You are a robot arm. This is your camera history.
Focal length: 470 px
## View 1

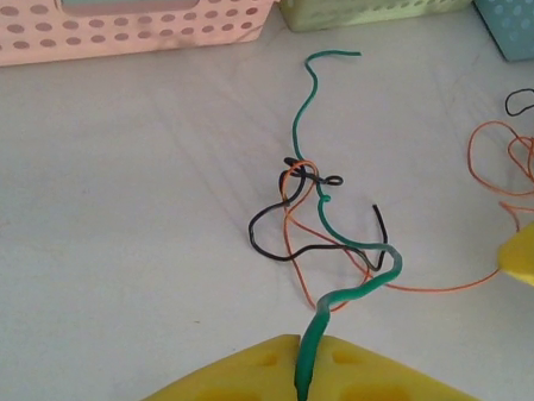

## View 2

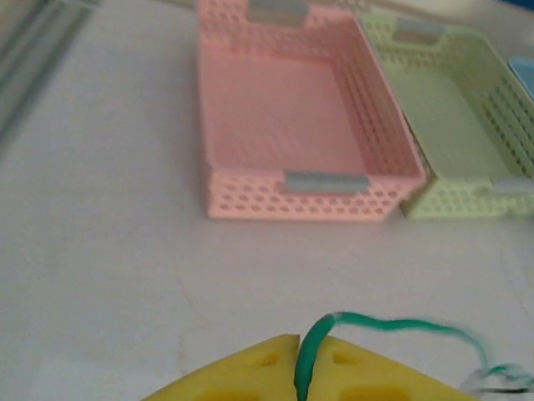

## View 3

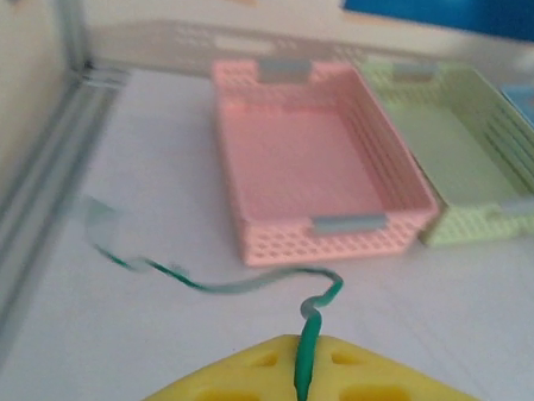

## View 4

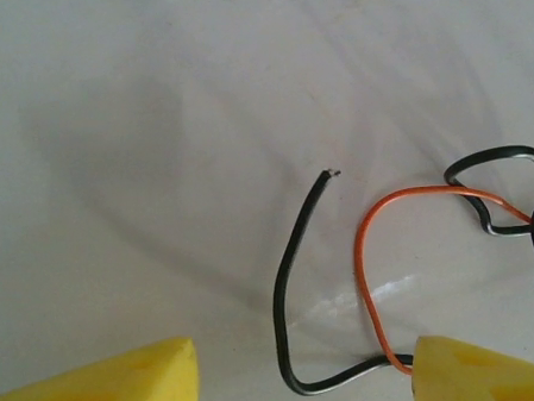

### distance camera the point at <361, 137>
Somewhere near 118 mm.

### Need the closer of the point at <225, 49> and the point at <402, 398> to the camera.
Should be the point at <225, 49>.

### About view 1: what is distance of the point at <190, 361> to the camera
I'd estimate 270 mm.

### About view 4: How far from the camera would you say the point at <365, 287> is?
It's 122 mm away.

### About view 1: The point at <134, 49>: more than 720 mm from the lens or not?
no

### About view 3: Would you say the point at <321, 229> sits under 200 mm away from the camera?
no

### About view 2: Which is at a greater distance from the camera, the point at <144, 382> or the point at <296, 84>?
The point at <296, 84> is farther.

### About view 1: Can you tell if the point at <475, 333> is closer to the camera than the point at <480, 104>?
yes

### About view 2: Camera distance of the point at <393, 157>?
Approximately 489 mm.

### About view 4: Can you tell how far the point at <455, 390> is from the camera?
Close to 70 mm.

